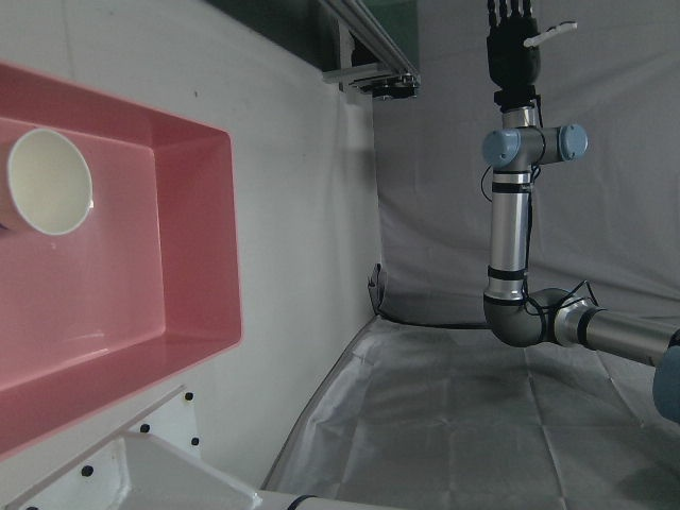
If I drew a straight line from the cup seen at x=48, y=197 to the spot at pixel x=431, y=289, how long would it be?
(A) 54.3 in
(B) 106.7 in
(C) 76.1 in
A
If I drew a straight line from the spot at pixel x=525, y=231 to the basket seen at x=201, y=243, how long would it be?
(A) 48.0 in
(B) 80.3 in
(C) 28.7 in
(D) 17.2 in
C
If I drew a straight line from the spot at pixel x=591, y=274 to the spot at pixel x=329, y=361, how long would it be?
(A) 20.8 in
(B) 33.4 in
B
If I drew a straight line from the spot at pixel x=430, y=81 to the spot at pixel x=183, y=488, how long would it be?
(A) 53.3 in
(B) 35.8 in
A
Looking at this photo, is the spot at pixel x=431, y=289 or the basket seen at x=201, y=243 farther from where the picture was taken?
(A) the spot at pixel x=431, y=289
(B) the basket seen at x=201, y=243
A
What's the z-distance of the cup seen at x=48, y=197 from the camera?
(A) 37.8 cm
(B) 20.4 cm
A
